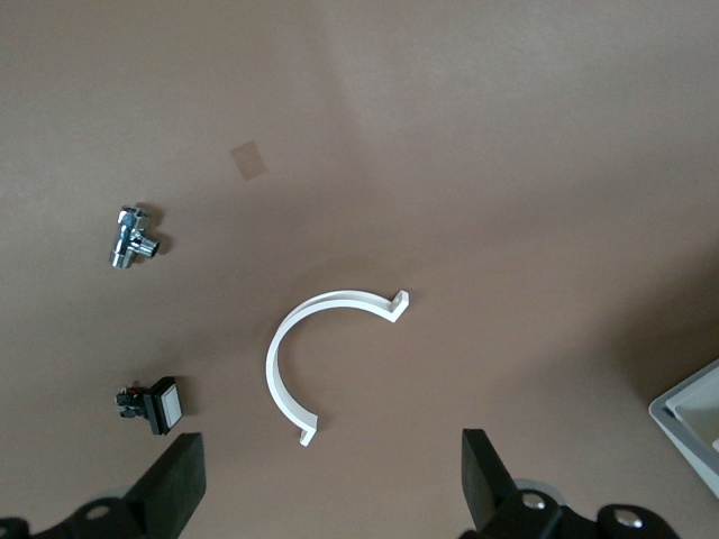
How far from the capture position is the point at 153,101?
0.37m

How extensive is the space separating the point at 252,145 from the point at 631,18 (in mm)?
337

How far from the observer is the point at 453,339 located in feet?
1.47

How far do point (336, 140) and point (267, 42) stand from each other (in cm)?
9.6

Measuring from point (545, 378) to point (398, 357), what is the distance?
0.531ft

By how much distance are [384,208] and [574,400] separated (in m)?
0.30

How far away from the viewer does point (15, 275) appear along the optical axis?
416mm

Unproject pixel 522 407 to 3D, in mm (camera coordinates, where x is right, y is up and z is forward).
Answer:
(176, -146, 476)

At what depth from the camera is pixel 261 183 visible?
39.4cm

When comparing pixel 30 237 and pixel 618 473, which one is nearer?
pixel 30 237

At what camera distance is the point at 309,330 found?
0.44 m

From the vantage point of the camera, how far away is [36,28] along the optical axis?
13.83 inches

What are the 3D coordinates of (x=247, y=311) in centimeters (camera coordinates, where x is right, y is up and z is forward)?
(-11.5, -3.7, 43.3)

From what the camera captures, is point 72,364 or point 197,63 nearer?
point 197,63

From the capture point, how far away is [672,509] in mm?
528

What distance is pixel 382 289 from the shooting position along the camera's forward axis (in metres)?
0.43

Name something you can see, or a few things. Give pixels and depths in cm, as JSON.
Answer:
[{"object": "white curved clip", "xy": [272, 355], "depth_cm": 42.6}, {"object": "metal fitting", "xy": [135, 236], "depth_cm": 39.3}]

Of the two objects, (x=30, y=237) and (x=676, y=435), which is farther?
(x=676, y=435)
